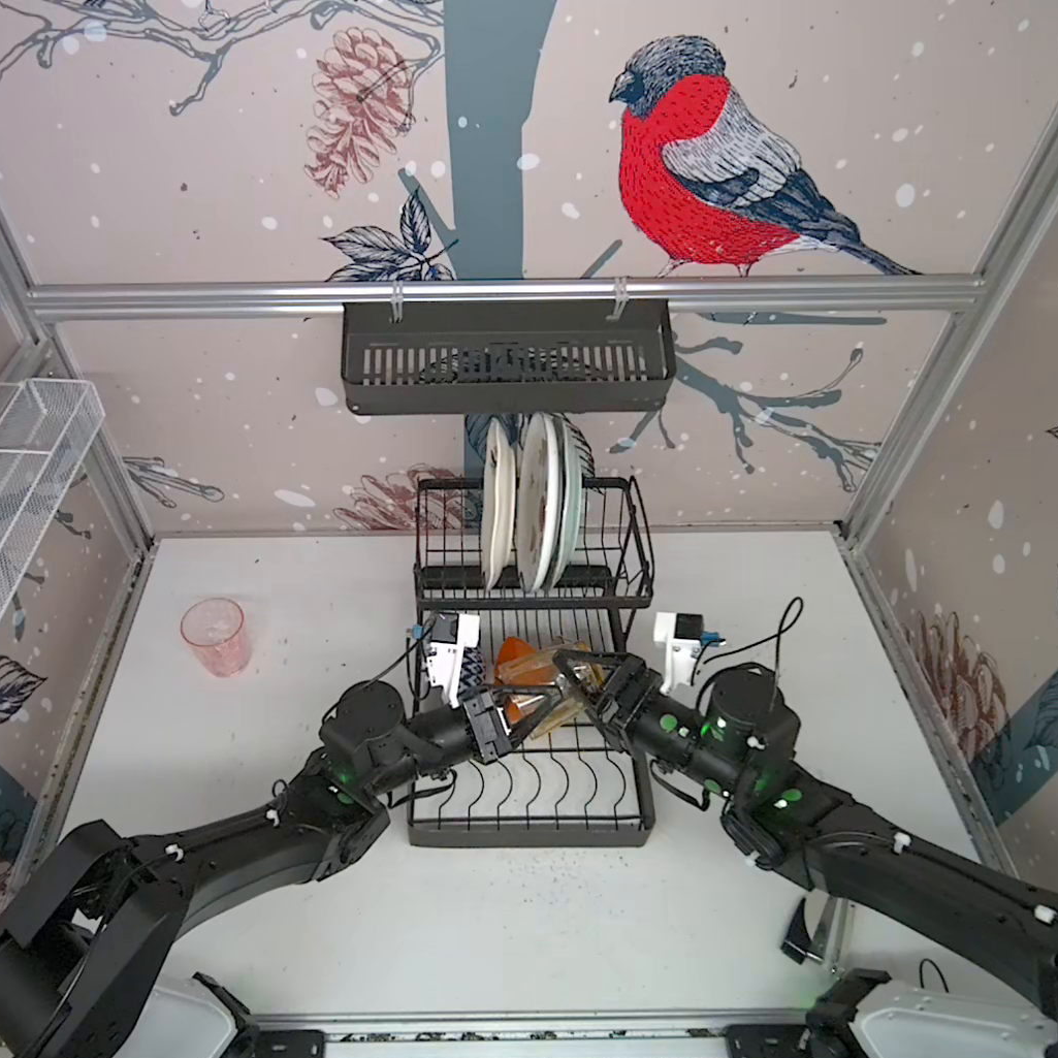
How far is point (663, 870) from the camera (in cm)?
88.4
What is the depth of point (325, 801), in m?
0.657
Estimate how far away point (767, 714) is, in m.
0.601
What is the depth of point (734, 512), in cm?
125.5
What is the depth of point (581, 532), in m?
0.800
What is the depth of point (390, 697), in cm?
63.3
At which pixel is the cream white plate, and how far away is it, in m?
(499, 471), 0.762 m
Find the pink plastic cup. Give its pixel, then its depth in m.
(219, 631), 1.021 m
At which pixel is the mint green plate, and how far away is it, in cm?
(557, 458), 76.8 cm
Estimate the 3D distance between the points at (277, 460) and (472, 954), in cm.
76.2
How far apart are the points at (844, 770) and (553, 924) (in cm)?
43.2
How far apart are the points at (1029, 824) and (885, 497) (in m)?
0.521
